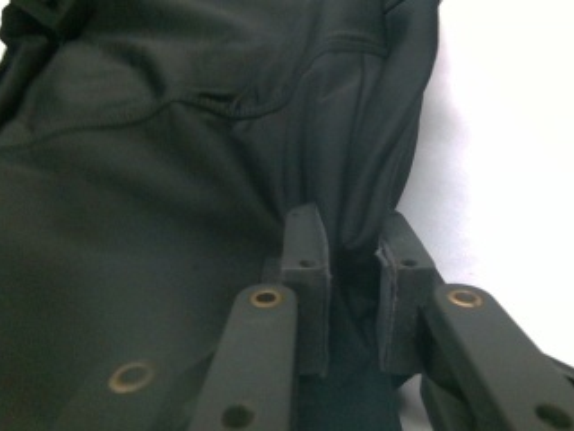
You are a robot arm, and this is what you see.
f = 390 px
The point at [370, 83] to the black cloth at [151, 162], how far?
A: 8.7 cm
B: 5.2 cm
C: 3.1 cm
A
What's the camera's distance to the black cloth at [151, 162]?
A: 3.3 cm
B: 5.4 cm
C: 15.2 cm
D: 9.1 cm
C
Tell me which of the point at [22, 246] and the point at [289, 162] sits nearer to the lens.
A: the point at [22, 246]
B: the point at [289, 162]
B
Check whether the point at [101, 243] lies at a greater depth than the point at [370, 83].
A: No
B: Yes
B
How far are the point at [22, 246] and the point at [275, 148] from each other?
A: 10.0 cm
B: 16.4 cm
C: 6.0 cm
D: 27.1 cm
A
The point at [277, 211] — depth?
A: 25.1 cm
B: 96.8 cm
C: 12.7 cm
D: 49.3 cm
C
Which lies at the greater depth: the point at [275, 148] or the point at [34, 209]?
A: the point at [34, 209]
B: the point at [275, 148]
A
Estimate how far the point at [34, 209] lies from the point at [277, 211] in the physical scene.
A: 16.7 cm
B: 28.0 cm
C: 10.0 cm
C
